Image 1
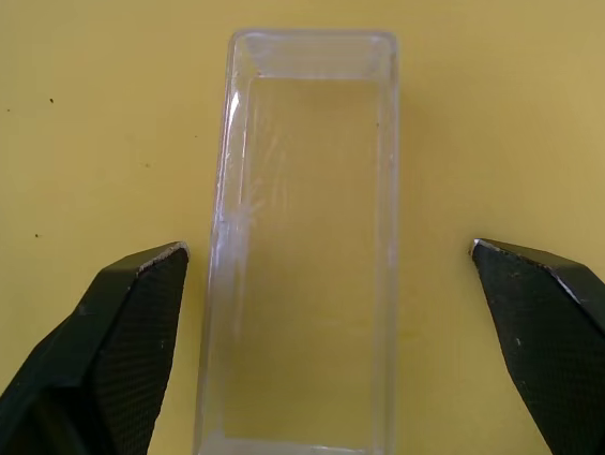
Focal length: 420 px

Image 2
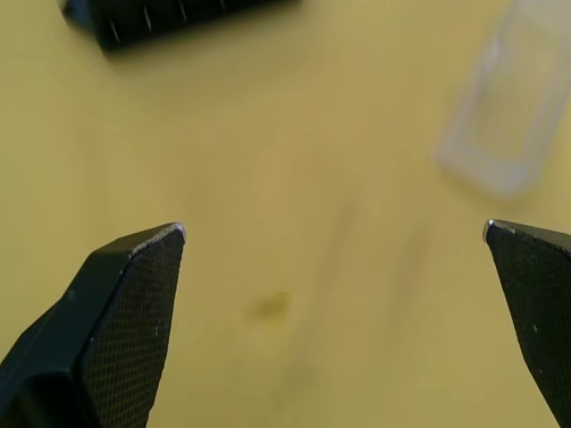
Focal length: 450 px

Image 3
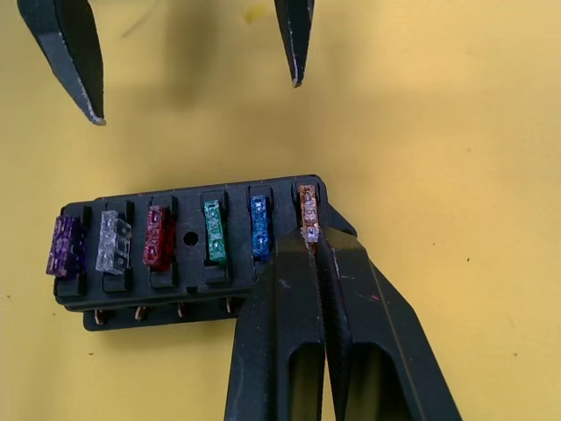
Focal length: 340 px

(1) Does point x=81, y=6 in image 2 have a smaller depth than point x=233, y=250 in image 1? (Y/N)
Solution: N
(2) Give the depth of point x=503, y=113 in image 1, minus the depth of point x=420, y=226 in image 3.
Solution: -1.0 inches
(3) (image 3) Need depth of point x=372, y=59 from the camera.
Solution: Around 6.0 inches
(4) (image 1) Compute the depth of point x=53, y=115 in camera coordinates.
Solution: Around 4.4 inches
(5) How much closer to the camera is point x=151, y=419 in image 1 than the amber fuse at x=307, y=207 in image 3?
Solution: 1.2 inches
